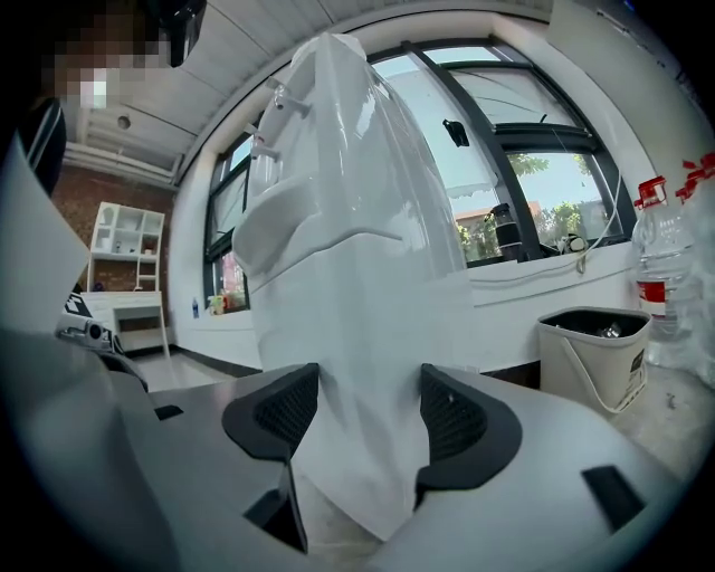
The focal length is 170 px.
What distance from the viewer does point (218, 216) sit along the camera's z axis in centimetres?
142.1

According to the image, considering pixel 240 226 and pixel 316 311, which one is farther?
pixel 240 226

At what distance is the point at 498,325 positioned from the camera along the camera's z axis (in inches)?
14.86

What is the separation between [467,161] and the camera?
66.2 centimetres

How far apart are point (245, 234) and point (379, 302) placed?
14.0 cm

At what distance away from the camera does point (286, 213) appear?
0.355 feet

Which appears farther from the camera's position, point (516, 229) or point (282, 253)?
point (516, 229)

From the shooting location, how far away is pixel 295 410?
67mm

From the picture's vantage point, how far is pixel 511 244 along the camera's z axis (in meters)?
0.511

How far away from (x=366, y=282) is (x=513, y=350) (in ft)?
1.697

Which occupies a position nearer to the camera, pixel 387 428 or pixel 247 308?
pixel 387 428

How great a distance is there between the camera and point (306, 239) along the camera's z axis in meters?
0.103

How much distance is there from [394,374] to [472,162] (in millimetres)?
1019

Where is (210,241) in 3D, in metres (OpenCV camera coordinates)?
(-1.710, -0.482, 1.461)

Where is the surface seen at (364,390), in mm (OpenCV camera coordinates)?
(0, 60, 87)

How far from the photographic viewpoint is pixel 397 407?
89 millimetres

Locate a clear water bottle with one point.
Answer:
(659,268)

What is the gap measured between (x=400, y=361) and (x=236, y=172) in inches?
88.85
